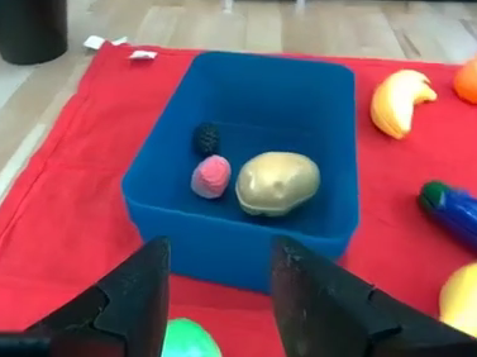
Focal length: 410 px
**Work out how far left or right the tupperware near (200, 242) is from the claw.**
0.2 cm left

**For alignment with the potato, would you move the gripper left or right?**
Right

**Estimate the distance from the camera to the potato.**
27.0 cm

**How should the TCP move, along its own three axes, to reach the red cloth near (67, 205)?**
9.8 cm left, then 6.3 cm down, then 18.3 cm forward

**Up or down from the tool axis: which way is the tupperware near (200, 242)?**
Down

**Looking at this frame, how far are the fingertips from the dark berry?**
23.2 cm

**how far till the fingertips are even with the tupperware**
10.1 cm

